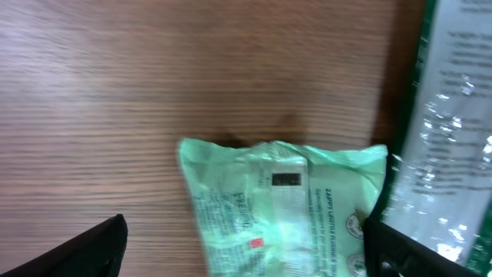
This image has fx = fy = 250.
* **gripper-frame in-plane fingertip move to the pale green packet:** Right 17 millimeters, up 8 millimeters
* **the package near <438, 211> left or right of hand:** Right
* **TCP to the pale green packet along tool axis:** 10 millimeters
